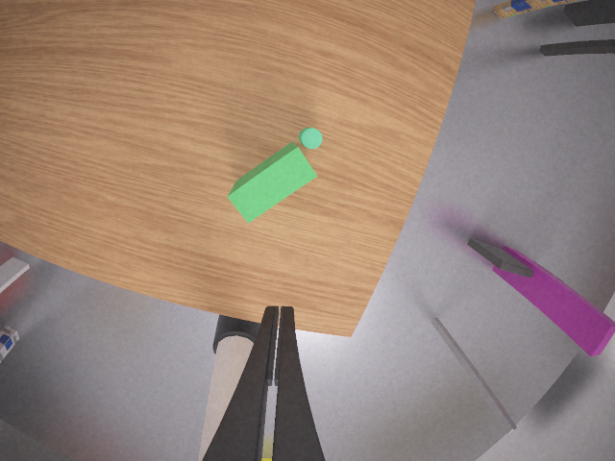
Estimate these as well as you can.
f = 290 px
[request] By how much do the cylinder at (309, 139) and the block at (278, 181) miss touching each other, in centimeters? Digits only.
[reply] 0.8
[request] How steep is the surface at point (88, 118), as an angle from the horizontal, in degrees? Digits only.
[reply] 0
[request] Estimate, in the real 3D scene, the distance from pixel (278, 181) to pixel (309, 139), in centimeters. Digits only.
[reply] 7.8
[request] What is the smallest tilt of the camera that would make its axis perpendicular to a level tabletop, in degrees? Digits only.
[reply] 23
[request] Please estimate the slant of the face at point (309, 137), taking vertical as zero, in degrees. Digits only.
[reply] 90
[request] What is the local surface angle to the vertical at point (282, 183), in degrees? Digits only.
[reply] 90
